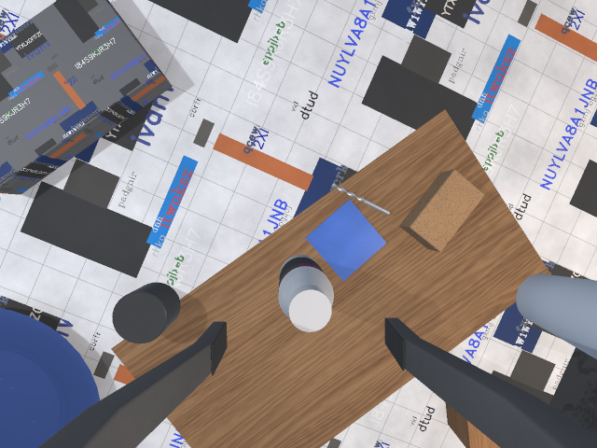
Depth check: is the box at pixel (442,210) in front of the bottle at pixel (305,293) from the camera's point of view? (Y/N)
N.
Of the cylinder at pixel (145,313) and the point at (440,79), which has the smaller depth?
The cylinder at pixel (145,313).
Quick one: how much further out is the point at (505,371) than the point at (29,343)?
About 0.043 m.
